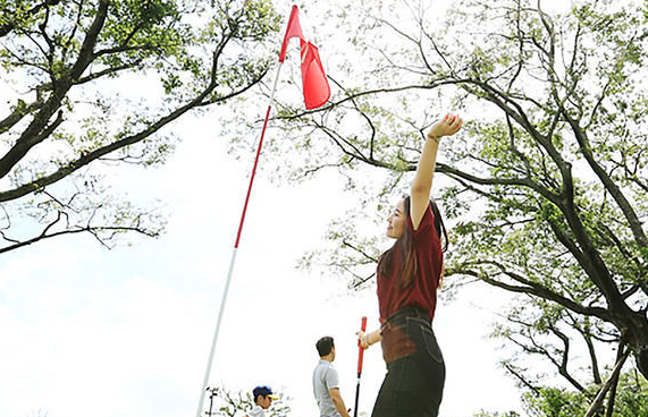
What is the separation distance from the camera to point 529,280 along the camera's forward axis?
11461mm

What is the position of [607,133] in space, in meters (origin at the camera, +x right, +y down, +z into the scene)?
(5.30, -1.41, 10.52)

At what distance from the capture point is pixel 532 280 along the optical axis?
11589mm

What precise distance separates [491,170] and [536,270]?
2420 mm

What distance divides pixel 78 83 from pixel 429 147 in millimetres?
9284

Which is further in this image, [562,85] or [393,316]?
[562,85]

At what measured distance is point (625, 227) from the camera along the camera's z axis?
10981 millimetres

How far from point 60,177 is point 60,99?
1619 millimetres

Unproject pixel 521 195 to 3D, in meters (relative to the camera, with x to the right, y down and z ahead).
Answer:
(3.86, -0.25, 11.16)

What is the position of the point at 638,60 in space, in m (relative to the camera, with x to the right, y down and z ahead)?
(5.64, -2.66, 10.04)

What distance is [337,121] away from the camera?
11.5m

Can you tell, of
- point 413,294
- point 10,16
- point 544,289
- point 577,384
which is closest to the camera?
point 413,294

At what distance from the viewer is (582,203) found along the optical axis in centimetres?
1096

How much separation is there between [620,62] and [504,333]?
29.5 feet

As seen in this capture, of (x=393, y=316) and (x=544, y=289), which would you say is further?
(x=544, y=289)

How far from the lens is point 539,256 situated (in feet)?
39.5

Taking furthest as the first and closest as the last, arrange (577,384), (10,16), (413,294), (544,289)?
(577,384), (544,289), (10,16), (413,294)

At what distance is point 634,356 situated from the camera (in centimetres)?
1030

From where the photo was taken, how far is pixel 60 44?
1016 centimetres

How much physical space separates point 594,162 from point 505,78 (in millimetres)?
2214

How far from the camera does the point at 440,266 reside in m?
2.81

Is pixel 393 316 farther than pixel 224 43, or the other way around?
pixel 224 43

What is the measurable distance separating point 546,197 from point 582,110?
5.88 ft
